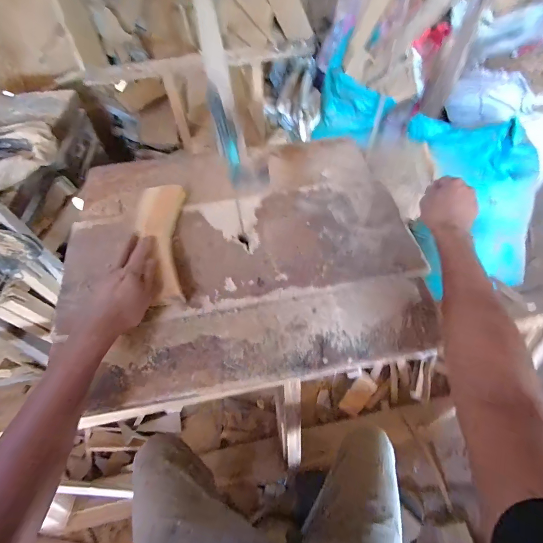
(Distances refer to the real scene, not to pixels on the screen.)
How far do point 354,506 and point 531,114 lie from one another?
4.451 ft

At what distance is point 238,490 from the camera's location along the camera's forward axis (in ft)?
3.328

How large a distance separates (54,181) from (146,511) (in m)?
0.970

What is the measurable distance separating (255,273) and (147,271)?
17.2 centimetres

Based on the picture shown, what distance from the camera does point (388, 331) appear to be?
481mm

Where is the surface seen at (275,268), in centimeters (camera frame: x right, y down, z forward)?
(0.7, -0.6, 53.4)

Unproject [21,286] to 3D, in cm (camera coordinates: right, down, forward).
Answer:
(-62.1, 3.6, 76.6)

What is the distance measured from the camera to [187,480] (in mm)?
577

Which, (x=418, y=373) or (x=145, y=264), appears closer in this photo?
(x=145, y=264)

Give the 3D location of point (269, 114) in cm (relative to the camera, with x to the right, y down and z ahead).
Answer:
(-1.0, -86.2, 169.0)

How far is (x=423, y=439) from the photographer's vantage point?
103.7cm

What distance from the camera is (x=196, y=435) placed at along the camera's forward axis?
1.084 metres

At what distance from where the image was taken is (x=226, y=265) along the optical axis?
0.540 metres

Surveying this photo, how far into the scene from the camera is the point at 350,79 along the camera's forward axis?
1.426 m

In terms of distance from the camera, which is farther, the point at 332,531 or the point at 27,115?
the point at 27,115

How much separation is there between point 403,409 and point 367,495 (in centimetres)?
58.9

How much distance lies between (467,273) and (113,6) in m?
1.963

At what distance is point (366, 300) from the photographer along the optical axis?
505 millimetres

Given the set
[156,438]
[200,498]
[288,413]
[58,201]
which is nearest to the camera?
[200,498]

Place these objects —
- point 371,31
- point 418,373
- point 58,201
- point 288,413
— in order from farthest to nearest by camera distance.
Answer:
1. point 371,31
2. point 418,373
3. point 58,201
4. point 288,413

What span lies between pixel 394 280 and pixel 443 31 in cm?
155.1

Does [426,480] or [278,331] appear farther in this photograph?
[426,480]

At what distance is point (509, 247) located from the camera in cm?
110.9
